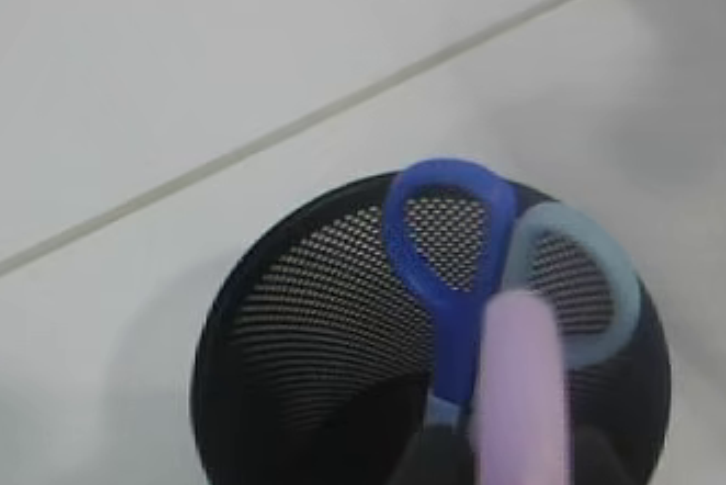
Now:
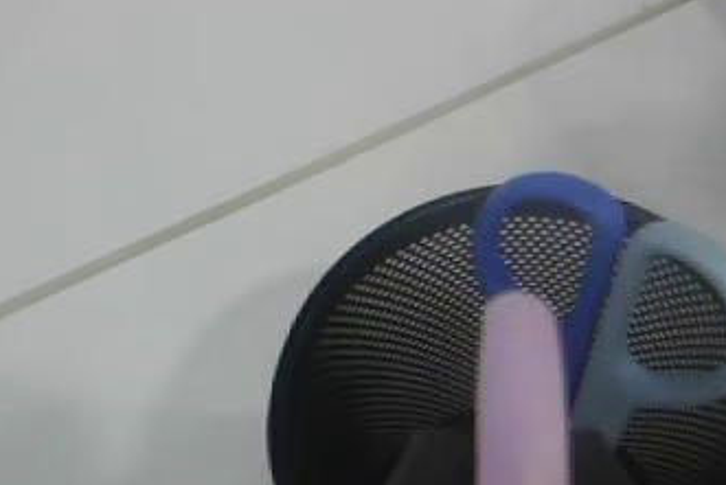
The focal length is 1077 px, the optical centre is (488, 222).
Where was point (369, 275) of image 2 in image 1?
[285, 256]
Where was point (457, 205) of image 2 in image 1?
[367, 188]
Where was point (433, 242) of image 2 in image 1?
[345, 224]
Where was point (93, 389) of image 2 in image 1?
[36, 369]
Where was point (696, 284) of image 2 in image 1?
[579, 258]
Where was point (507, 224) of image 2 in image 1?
[414, 206]
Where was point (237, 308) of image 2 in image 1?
[174, 288]
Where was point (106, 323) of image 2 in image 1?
[47, 306]
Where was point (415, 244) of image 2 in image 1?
[329, 226]
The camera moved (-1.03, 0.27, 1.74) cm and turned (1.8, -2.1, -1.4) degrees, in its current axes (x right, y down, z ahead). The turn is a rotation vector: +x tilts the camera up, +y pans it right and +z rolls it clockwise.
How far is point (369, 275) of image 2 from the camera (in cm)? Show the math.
Match in image 1: (285, 256)
Lens distortion: small
With the camera's turn undone = (285, 256) rotated by (-1.8, 2.1, 1.4) degrees = (324, 285)
Shift in x = 324 - 369 = -45 px
Pixels from centre = 324 - 488 = -164 px
Depth = (focal length × move right - pixels from centre × move ahead) / shift = (1077 × (-1.03) - (-164) × 1.74) / (-45) = (-1109.31 - (-285.36)) / (-45) = -823.95 / (-45) = 18.3 cm
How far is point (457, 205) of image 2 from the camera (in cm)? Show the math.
Match in image 1: (367, 188)
Lens distortion: small
With the camera's turn undone = (367, 188) rotated by (-1.8, 2.1, 1.4) degrees = (407, 219)
Shift in x = 407 - 457 = -50 px
Pixels from centre = 407 - 488 = -81 px
Depth = (focal length × move right - pixels from centre × move ahead) / shift = (1077 × (-1.03) - (-81) × 1.74) / (-50) = (-1109.31 - (-140.94)) / (-50) = -968.37 / (-50) = 19.4 cm
